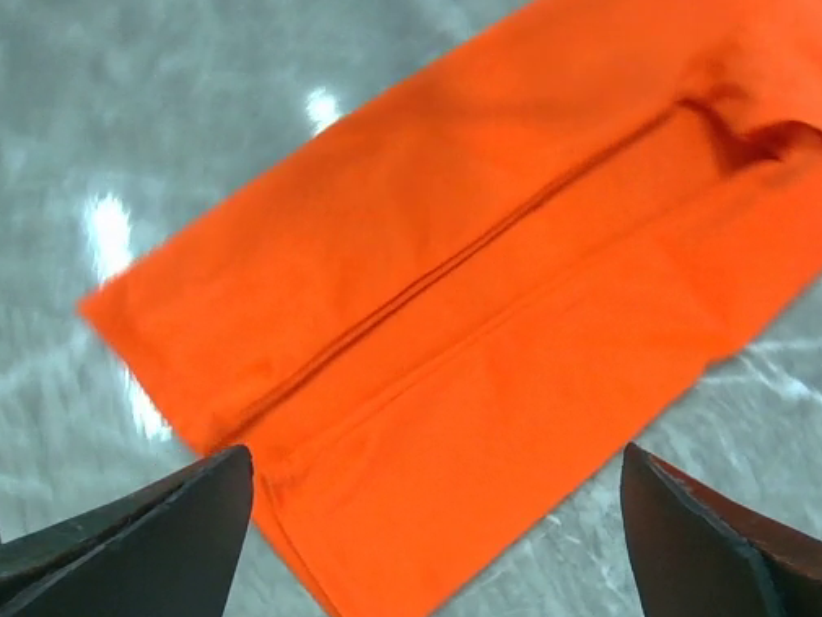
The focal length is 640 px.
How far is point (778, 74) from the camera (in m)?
0.39
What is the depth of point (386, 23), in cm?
38.2
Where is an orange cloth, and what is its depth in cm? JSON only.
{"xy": [437, 313], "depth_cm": 35.3}
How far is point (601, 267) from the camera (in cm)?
36.9
